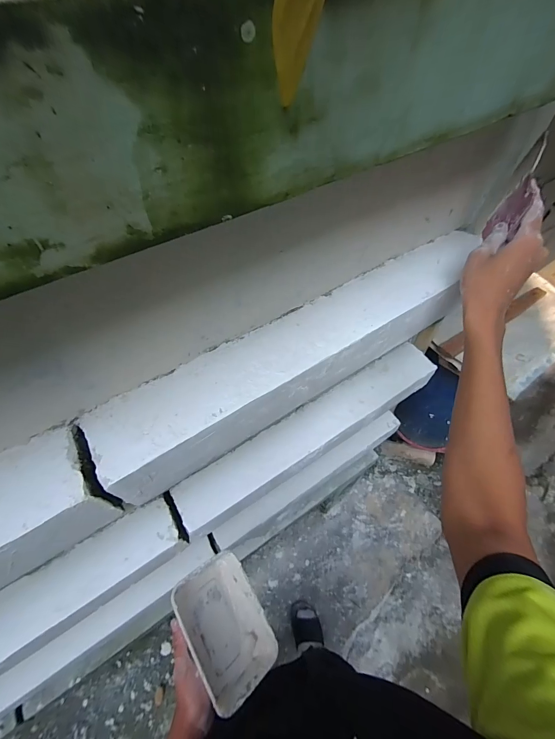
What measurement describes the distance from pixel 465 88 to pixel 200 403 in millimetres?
312

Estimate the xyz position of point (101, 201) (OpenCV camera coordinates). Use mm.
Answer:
(-69, -65, 119)

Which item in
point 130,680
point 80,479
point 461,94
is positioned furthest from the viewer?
point 130,680

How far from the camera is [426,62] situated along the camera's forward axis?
0.154m

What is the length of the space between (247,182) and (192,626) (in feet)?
1.875

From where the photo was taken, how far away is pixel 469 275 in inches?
14.31

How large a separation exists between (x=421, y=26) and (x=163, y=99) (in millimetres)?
128

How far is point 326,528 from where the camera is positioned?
144.7 cm

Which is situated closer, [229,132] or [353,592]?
[229,132]

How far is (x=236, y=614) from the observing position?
19.32 inches

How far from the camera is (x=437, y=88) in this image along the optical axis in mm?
169

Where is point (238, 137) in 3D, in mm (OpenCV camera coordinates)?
(-17, -99, 130)

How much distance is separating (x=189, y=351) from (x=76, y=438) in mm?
142

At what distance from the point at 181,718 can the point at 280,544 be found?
109.0cm

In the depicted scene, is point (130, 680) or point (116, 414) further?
point (130, 680)

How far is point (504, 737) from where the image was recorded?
0.673 ft

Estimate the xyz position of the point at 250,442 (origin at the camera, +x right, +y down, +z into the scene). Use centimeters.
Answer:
(-5.2, 14.2, 59.0)

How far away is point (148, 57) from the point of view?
3.85 inches

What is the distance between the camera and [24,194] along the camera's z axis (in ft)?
0.343

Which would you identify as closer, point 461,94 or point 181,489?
point 461,94

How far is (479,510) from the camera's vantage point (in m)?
0.340

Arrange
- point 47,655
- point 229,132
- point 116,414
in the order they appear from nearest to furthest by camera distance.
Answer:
point 229,132, point 116,414, point 47,655

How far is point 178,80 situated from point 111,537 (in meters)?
0.595
